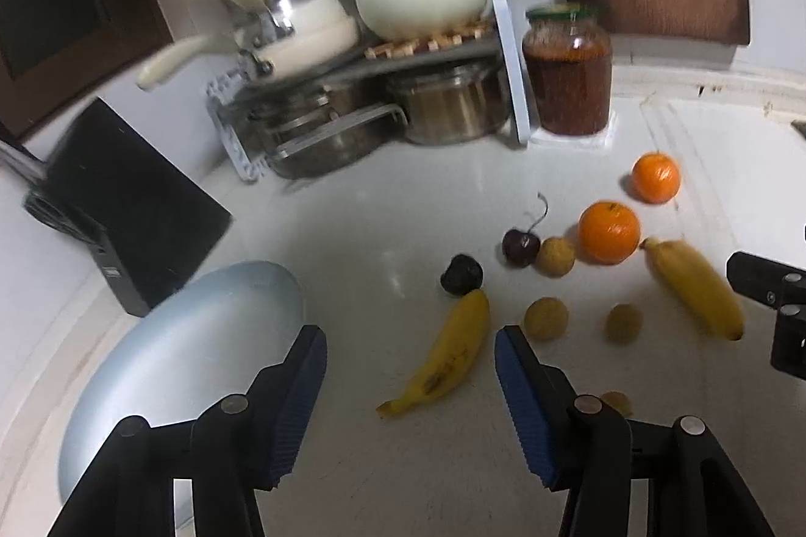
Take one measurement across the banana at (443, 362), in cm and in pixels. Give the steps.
True size ≈ 2.5 cm
Endpoints: (429, 352), (464, 378)
Size in pixels = √((464 − 429)² + (378 − 352)²) = 44 px
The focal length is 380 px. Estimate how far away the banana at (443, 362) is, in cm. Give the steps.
Depth = focal length × true size ÷ size in pixels = 380 × 2.5 ÷ 44 = 21.6 cm
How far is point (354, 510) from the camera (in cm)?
16.2
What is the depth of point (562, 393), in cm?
7.7
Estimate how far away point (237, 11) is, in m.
0.379
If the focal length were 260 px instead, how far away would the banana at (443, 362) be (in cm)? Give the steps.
Depth = focal length × true size ÷ size in pixels = 260 × 2.5 ÷ 44 = 14.8 cm
